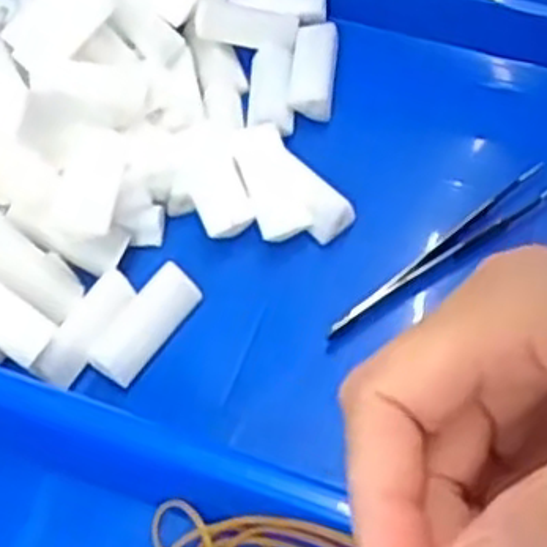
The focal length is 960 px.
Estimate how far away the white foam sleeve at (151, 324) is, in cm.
35.6
